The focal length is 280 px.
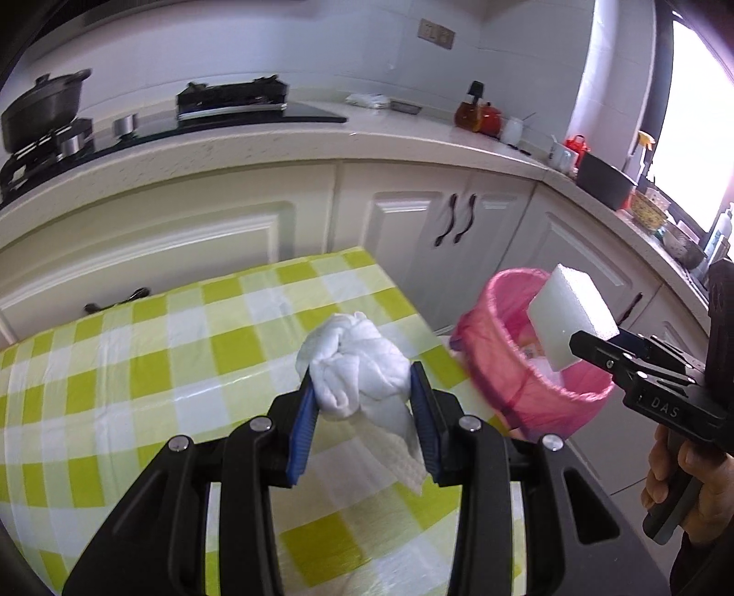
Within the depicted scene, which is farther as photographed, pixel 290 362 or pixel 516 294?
pixel 516 294

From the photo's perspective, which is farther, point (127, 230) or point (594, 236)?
point (594, 236)

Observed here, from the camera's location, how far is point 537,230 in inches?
26.89

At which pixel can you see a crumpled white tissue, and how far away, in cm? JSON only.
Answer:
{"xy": [353, 362], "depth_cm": 11.2}

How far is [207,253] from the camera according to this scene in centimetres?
35.7

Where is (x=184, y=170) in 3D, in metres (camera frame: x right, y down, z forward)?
(-0.201, -0.146, 0.241)

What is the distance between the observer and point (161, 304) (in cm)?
31.5

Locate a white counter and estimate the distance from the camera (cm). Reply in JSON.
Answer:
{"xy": [285, 138], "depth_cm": 28.0}

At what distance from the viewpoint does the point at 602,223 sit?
1.623 ft

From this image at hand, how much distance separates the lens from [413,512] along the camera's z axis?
20.1cm

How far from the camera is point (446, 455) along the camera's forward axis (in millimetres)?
68

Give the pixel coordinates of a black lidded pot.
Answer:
(44,110)

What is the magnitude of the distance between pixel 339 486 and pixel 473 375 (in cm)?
21.3

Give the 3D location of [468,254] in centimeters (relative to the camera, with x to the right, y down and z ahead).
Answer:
(27.3, -12.8, 71.1)

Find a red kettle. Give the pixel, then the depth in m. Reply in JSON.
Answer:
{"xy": [489, 117], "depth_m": 0.782}

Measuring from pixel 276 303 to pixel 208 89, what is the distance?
0.411 m

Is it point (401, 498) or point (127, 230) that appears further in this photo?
point (127, 230)

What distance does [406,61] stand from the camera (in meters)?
0.742

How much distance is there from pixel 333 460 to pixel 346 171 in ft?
1.210

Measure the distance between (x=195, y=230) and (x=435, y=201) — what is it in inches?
16.76

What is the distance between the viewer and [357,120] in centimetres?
41.0
